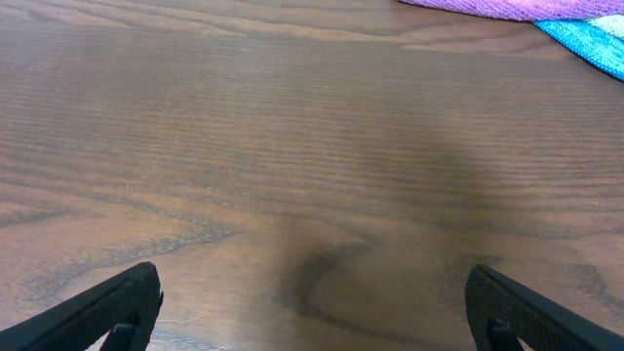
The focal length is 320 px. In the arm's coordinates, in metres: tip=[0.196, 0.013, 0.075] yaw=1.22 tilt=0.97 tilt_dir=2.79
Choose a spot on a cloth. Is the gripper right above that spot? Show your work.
Cloth: at (599, 47)
Going straight down, the gripper lands at: (309, 322)
Gap right in the picture ≈ 0.248 m
Gap up in the picture ≈ 0.215 m
Picture right, in the arm's axes = (cos(yaw), sin(yaw)) = (cos(1.22), sin(1.22)) = (0.344, 0.939)
Picture up, in the arm's axes = (-sin(yaw), cos(yaw)) = (-0.939, 0.344)
Move = gap right * picture right + gap up * picture up = 0.248 * (0.344, 0.939) + 0.215 * (-0.939, 0.344) = (-0.117, 0.307) m
New position = tip + move = (0.196, 0.013) + (-0.117, 0.307) = (0.079, 0.320) m
Length of the move = sqrt((-0.117)^2 + 0.307^2) = 0.329 m
Lined up (within 0.02 m)? 0.329 >= 0.02, so no
